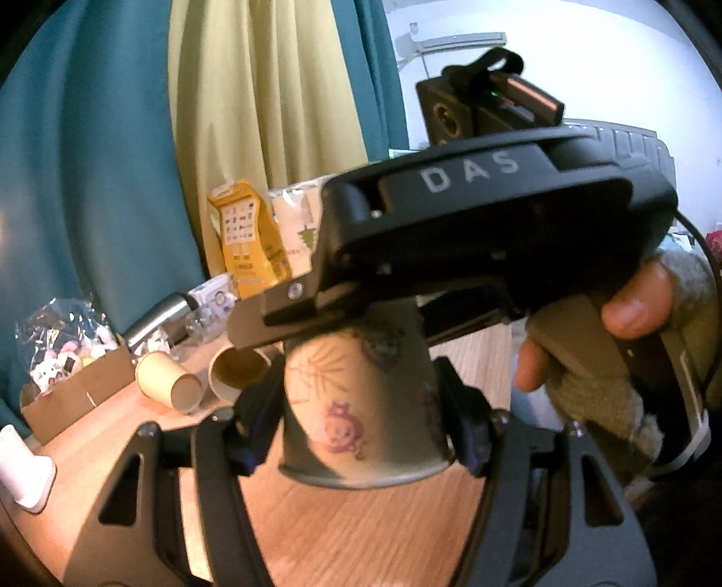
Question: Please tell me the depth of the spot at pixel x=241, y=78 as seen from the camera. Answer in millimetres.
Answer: The distance between the lens and the spot at pixel x=241, y=78 is 518 mm.

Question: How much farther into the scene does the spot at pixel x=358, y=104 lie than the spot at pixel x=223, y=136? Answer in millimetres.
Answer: The depth gap between the spot at pixel x=223, y=136 and the farther spot at pixel x=358, y=104 is 503 mm.

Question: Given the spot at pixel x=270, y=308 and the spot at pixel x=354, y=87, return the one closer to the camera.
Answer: Weighing the spot at pixel x=270, y=308 against the spot at pixel x=354, y=87 for camera distance, the nearer is the spot at pixel x=270, y=308.

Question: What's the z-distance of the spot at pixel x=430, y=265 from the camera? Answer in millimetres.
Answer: The distance from the camera to the spot at pixel x=430, y=265 is 67 mm.

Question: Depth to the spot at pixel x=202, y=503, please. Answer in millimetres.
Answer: Judging by eye, the spot at pixel x=202, y=503 is 39 mm from the camera.

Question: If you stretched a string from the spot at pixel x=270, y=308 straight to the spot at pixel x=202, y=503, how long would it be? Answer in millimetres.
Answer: Between the spot at pixel x=270, y=308 and the spot at pixel x=202, y=503, the distance is 63 mm.

